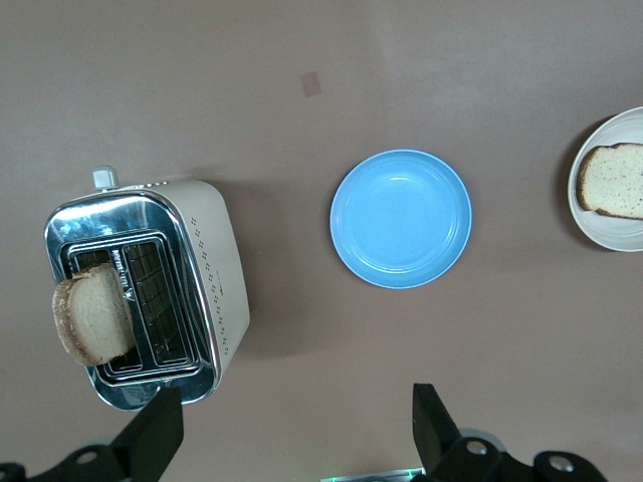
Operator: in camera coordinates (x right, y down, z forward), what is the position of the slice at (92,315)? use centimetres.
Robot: (-23.5, 7.2, 39.2)
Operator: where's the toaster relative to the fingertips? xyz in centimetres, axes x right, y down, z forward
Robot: (-15.3, -7.4, 23.1)
